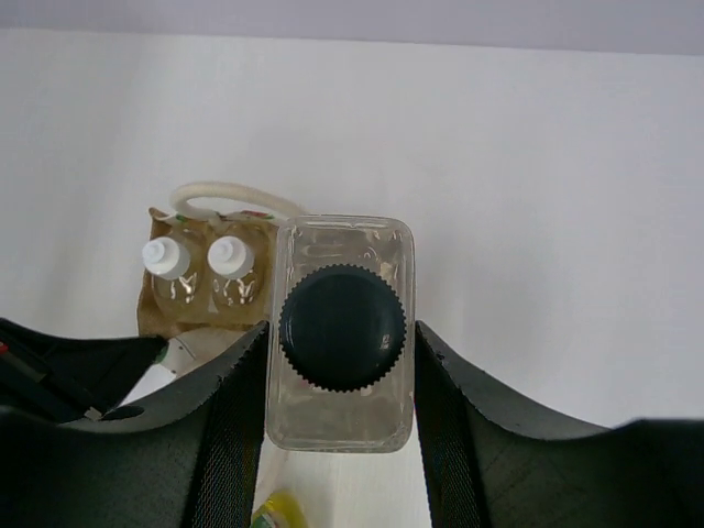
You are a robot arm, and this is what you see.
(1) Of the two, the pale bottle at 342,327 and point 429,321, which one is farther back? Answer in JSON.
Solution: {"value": "point 429,321"}
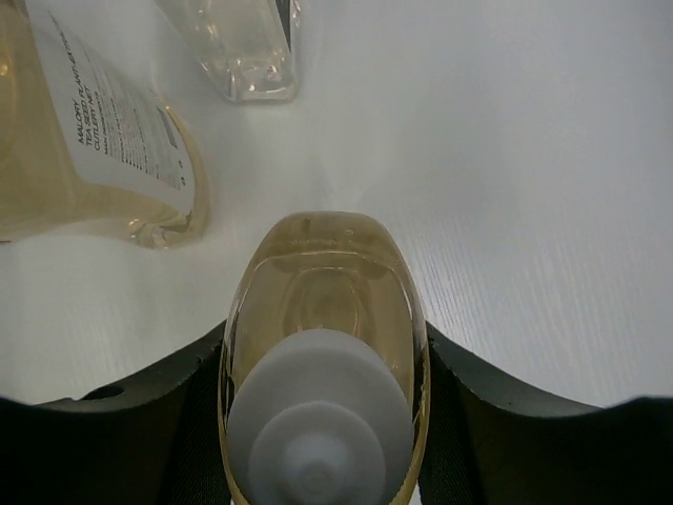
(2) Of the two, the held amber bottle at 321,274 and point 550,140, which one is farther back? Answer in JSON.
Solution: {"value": "point 550,140"}
